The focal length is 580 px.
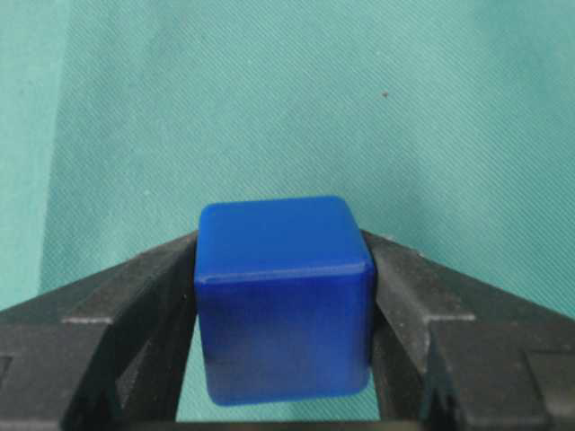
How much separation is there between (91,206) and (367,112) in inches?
4.14

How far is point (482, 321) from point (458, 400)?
18mm

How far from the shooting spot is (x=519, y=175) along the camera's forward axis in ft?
0.68

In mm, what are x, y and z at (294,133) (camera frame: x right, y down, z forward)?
(4, -33, 213)

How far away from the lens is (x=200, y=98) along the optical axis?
8.54 inches

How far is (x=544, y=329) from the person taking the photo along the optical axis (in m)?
0.09

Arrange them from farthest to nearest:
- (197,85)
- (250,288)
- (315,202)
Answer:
(197,85), (315,202), (250,288)

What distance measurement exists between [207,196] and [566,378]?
0.15 meters

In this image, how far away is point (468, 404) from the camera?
78 mm

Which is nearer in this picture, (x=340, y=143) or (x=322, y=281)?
(x=322, y=281)

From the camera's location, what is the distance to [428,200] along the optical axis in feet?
0.68

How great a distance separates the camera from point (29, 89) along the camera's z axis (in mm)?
220

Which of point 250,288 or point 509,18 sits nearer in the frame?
point 250,288

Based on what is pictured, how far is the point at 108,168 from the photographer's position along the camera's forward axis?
0.21 meters

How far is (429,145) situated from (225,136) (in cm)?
7.4

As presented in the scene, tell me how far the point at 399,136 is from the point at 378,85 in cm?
2.1

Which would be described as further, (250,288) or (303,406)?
(303,406)

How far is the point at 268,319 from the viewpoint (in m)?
0.12

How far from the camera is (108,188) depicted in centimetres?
21.0

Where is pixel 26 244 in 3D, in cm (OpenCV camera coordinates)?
(-9.0, 0.7, 20.6)

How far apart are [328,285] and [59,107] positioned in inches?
5.69

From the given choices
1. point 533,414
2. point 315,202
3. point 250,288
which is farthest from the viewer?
point 315,202

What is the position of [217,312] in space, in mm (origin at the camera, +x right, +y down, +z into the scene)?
(-14, 19, 123)
